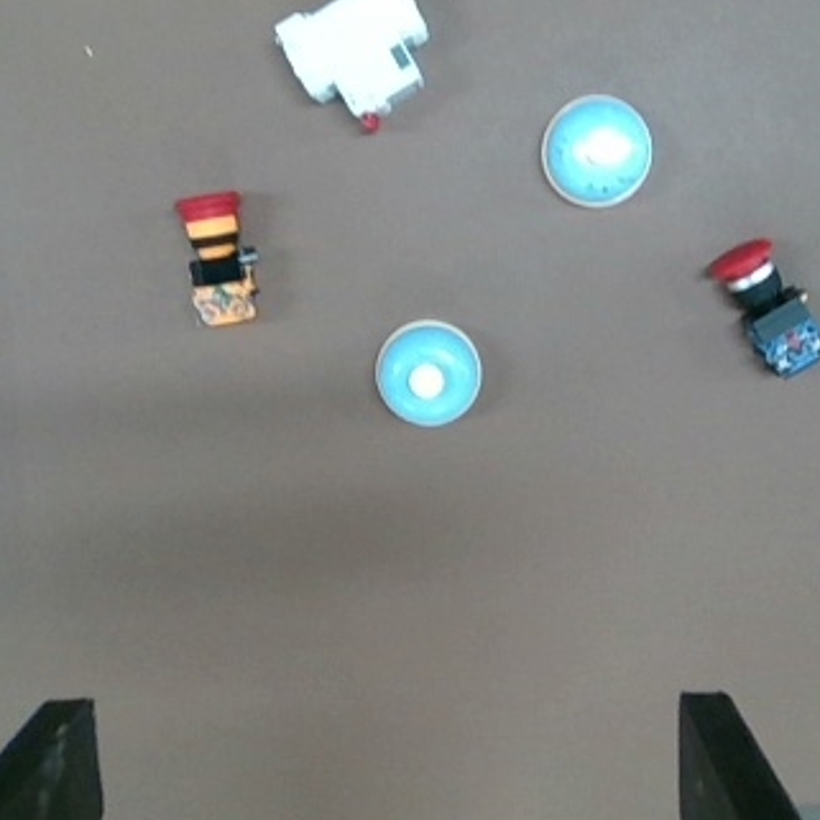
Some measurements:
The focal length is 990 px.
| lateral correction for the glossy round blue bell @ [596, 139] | right |
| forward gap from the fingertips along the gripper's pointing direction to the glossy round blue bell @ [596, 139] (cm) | 40 |
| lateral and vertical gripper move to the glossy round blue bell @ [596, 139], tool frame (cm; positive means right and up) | 9, 13 |
